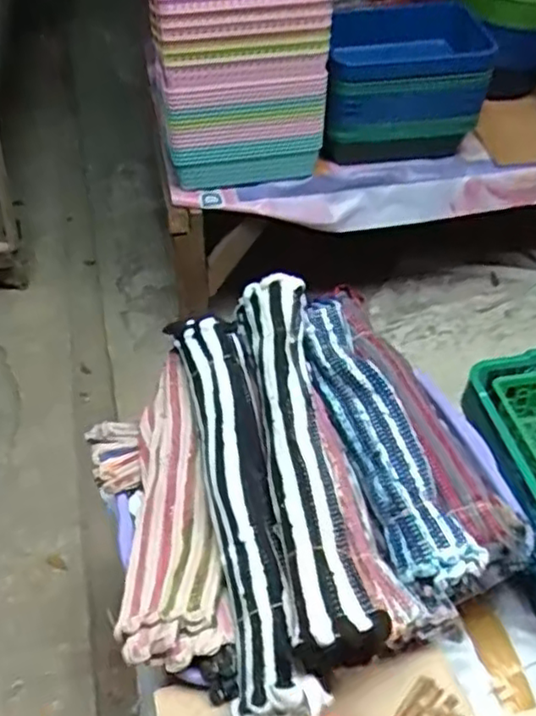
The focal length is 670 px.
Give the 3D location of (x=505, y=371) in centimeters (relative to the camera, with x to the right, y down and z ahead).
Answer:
(32.3, 1.8, 94.5)

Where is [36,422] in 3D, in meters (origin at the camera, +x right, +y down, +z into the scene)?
(-0.547, 0.153, 1.555)

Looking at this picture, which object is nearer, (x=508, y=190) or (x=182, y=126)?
(x=182, y=126)

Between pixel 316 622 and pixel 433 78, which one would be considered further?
pixel 433 78

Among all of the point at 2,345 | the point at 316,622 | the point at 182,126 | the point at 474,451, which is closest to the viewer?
the point at 316,622

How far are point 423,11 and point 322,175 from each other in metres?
0.434

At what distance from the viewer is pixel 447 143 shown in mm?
1532

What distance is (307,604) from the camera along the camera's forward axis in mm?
571

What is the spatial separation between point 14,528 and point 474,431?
3.068 ft

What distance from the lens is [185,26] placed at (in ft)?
4.078

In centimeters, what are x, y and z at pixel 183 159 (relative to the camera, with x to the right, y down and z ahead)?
(-18.4, -42.9, 143.8)

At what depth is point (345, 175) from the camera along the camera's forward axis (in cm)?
154.7

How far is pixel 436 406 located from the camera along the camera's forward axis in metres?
0.909

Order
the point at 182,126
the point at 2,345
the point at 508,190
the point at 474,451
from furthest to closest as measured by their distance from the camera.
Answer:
the point at 2,345 → the point at 508,190 → the point at 182,126 → the point at 474,451

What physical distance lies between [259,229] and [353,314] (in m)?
0.730

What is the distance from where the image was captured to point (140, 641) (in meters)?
0.648

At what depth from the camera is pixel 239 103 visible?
1.376m

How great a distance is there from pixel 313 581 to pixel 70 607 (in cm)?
83.7

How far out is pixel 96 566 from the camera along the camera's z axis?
1.299m

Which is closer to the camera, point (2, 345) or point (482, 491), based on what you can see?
point (482, 491)

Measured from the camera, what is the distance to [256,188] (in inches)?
59.90

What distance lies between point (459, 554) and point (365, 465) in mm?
131

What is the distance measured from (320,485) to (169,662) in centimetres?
22.3
